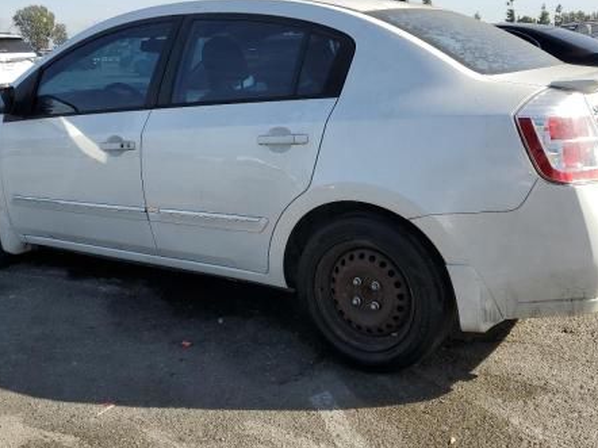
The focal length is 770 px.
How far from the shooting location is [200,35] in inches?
160

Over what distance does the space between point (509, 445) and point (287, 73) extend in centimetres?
193

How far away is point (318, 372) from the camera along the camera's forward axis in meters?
3.67

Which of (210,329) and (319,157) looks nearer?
(319,157)

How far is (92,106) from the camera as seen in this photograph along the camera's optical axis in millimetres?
4435

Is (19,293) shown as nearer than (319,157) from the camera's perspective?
No

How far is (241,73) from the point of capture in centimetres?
387

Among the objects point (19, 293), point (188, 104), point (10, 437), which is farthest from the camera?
point (19, 293)

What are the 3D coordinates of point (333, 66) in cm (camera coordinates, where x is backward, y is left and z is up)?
(-356, -16, 73)

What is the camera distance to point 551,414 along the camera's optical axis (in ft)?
10.6

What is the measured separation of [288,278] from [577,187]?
1.46 metres

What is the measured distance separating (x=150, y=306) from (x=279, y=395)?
138cm

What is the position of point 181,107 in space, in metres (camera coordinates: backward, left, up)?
(-4.02, 0.62, 0.61)

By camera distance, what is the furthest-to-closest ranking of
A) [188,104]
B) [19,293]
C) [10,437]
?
[19,293] → [188,104] → [10,437]

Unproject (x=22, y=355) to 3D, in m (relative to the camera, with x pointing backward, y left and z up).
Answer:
(-3.92, 1.40, -0.66)

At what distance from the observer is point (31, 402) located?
135 inches

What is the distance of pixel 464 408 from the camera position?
331 centimetres

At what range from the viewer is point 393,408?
332 centimetres

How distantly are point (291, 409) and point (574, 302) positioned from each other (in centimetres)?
126

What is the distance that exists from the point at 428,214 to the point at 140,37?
2065 mm

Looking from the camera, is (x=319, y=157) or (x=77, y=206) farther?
(x=77, y=206)

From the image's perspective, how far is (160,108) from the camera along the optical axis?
409cm

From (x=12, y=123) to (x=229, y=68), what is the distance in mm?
1694
